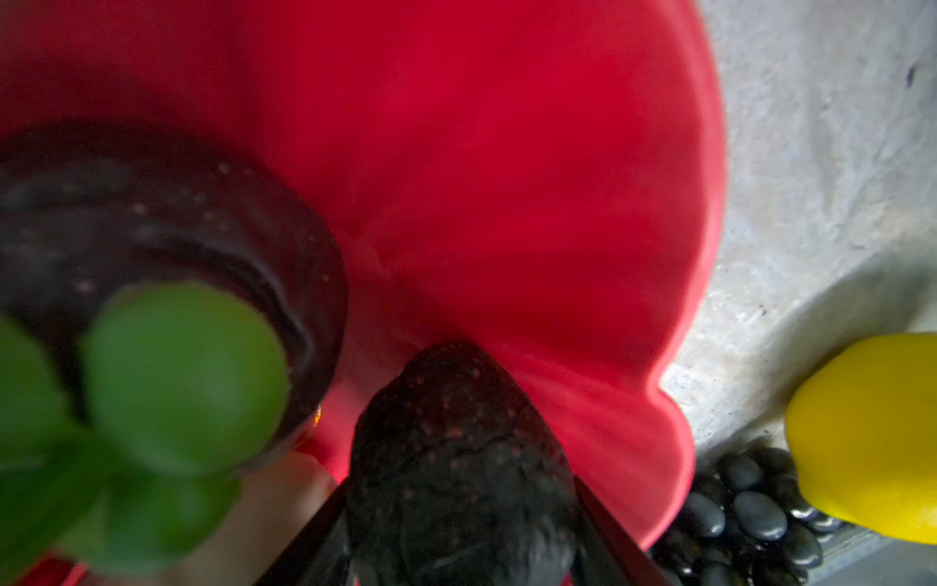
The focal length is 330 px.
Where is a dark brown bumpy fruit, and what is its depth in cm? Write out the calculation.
Pixel: (457, 446)
Edges: (350, 463), (569, 463)
Span in pixels = 569 - 350 = 219 px
Actual span ≈ 4.7 cm
Distance from the camera = focal length × actual span / span in pixels = 330 × 4.7 / 219 = 7.1 cm
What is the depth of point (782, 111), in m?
0.10
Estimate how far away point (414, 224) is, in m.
0.08
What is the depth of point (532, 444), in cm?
6.8
